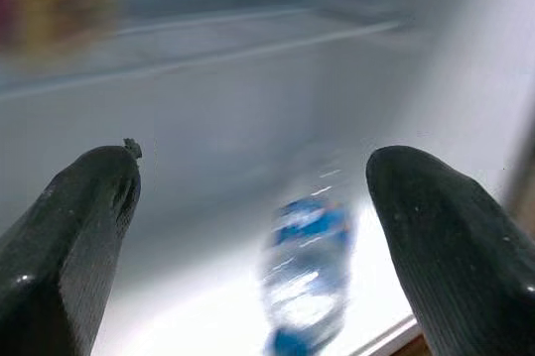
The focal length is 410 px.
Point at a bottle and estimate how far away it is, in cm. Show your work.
Location: (306, 276)
Edges: (268, 253), (348, 256)
Size in the image = √((348 − 268)² + (256 − 253)²) = 80 px
Actual size ≈ 5.8 cm
Distance = focal length × actual size / size in the image = 410 × 5.8 / 80 = 29.7 cm
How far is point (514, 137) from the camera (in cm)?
24.8
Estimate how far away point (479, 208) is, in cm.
6.6
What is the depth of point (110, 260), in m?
0.080
